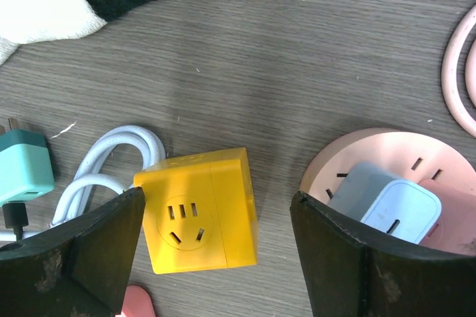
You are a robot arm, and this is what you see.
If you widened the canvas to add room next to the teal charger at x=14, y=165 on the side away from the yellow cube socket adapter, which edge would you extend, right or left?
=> Left.
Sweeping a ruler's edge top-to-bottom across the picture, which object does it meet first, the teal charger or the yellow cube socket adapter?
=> The teal charger.
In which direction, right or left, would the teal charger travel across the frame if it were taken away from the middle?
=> Left.
